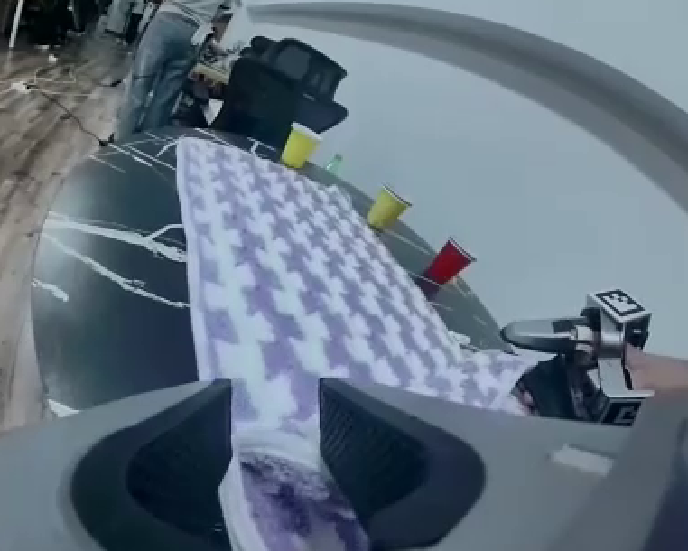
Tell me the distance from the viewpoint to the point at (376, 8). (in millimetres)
1137 millimetres
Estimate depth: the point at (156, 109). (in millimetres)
1177 millimetres
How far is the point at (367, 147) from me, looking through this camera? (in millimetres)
1320 millimetres
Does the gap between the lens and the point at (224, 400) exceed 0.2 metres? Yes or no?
no
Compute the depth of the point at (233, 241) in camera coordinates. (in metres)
0.23 metres
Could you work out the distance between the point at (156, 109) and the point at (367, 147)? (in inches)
50 inches
